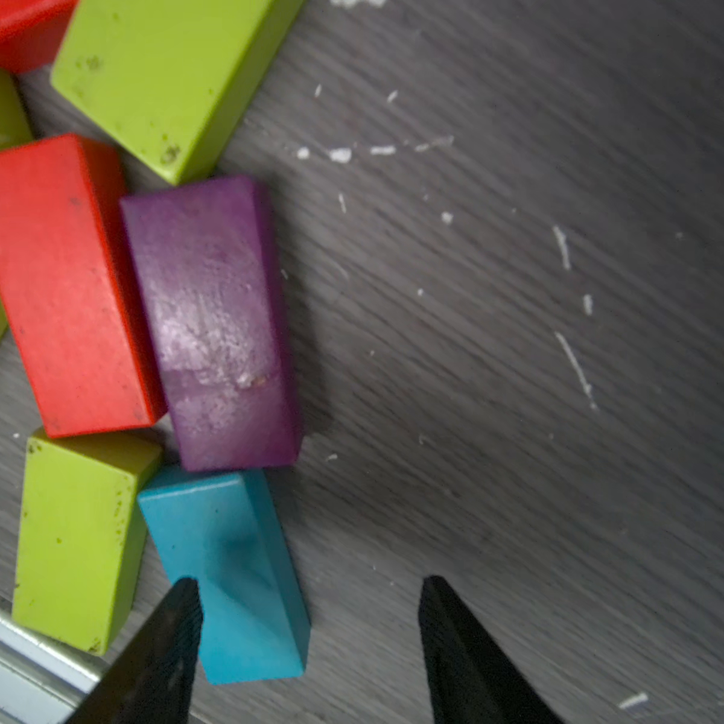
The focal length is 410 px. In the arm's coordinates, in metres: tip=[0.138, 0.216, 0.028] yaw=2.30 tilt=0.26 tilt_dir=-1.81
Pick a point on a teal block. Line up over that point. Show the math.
Teal block: at (225, 564)
Spot straight below the gripper: (329, 538)
Gap right in the picture ≈ -0.025 m
Gap up in the picture ≈ 0.001 m
Picture right, in the arm's axes = (cos(yaw), sin(yaw)) = (cos(2.30), sin(2.30)) = (-0.666, 0.746)
Picture up, in the arm's axes = (-sin(yaw), cos(yaw)) = (-0.746, -0.666)
Move = gap right × picture right + gap up × picture up = -0.025 × (-0.666, 0.746) + 0.001 × (-0.746, -0.666) = (0.016, -0.019) m
New position = tip + move = (0.138, 0.216) + (0.016, -0.019) = (0.154, 0.197) m
Distance to move = √(0.016² + (-0.019)²) = 0.025 m
Lined up already (within 0.02 m)? 0.025 ≥ 0.02, so no
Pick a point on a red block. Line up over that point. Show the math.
Red block: at (59, 282)
Spot straight below the gripper: (329, 538)
Gap right in the picture ≈ -0.058 m
Gap up in the picture ≈ 0.067 m
Picture right, in the arm's axes = (cos(yaw), sin(yaw)) = (cos(2.30), sin(2.30)) = (-0.666, 0.746)
Picture up, in the arm's axes = (-sin(yaw), cos(yaw)) = (-0.746, -0.666)
Move = gap right × picture right + gap up × picture up = -0.058 × (-0.666, 0.746) + 0.067 × (-0.746, -0.666) = (-0.011, -0.088) m
New position = tip + move = (0.138, 0.216) + (-0.011, -0.088) = (0.127, 0.128) m
Distance to move = √((-0.011)² + (-0.088)²) = 0.089 m
Lined up already (within 0.02 m)? 0.089 ≥ 0.02, so no
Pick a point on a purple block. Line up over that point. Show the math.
Purple block: at (217, 326)
Spot straight below the gripper: (329, 538)
Gap right in the picture ≈ -0.023 m
Gap up in the picture ≈ 0.058 m
Picture right, in the arm's axes = (cos(yaw), sin(yaw)) = (cos(2.30), sin(2.30)) = (-0.666, 0.746)
Picture up, in the arm's axes = (-sin(yaw), cos(yaw)) = (-0.746, -0.666)
Move = gap right × picture right + gap up × picture up = -0.023 × (-0.666, 0.746) + 0.058 × (-0.746, -0.666) = (-0.028, -0.056) m
New position = tip + move = (0.138, 0.216) + (-0.028, -0.056) = (0.110, 0.160) m
Distance to move = √((-0.028)² + (-0.056)²) = 0.063 m
Lined up already (within 0.02 m)? 0.063 ≥ 0.02, so no
